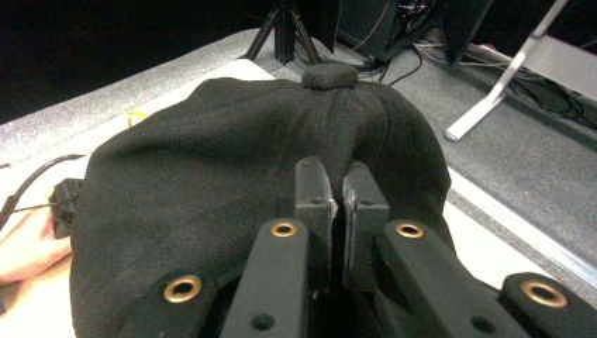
Measured in 3D, the distance from the surface at (523, 92) to the surface at (404, 69) is 0.63 metres.
Measured in 3D, the distance from the surface at (508, 185) to the surface at (466, 211) is 0.26 metres.
Measured in 3D, the distance from the surface at (562, 90) to the surface at (102, 137) is 2.12 metres.
Between the surface at (418, 51) and the surface at (102, 137), the greater distance from the camera belongs to the surface at (418, 51).
Seen from the camera, the surface at (466, 211) lies at a depth of 1.17 metres.
In this photo, of the surface at (562, 90) and the surface at (508, 185), the more distant one is the surface at (562, 90).
The distance between the lens and the surface at (404, 69) is 1.71 metres.
